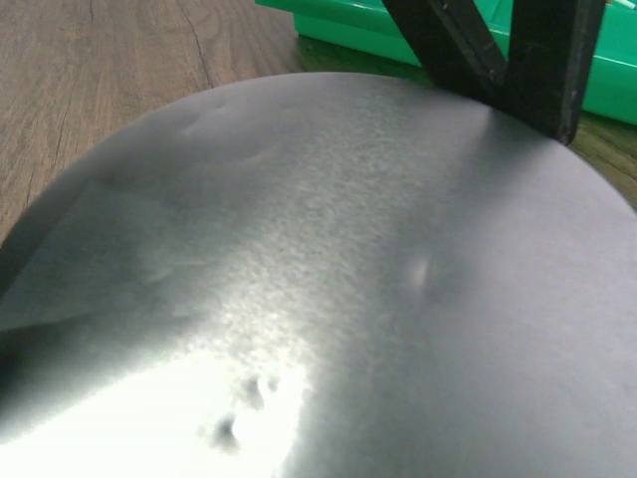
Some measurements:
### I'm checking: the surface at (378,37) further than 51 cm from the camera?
no

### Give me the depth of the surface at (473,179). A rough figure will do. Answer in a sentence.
The z-distance from the camera to the surface at (473,179) is 5 cm.

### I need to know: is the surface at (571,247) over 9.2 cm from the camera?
no

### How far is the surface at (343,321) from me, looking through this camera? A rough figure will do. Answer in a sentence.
In this image, the depth of the surface at (343,321) is roughly 4 cm.

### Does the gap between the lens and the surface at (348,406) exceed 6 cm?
no

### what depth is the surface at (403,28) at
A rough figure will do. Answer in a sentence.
The surface at (403,28) is at a depth of 7 cm.

